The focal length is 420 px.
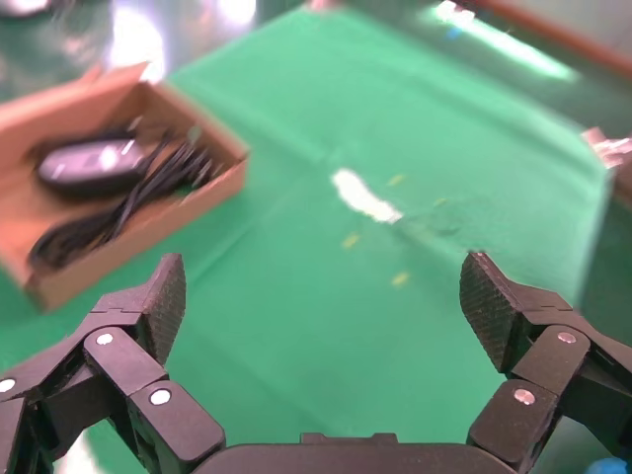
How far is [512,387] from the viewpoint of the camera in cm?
8.9

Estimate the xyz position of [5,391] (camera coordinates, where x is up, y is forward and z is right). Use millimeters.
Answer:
(-32, 86, -65)

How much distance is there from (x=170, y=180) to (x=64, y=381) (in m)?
0.332

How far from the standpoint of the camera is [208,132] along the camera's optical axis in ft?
1.372

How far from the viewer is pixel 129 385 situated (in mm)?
86

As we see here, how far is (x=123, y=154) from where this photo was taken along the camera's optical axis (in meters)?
0.403

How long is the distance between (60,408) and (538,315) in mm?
121

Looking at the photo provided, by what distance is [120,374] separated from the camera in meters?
0.089

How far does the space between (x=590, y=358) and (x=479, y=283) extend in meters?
0.040

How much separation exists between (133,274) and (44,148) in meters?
0.159

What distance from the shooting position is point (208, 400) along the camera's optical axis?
32.8 cm

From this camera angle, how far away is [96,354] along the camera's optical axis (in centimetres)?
9.6

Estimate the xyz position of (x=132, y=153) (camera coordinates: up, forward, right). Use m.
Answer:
(0.082, 0.407, -0.181)

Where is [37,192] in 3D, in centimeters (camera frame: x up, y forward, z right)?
(4.3, 39.1, -26.7)

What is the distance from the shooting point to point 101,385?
3.87 inches

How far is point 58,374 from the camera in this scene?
3.72 inches
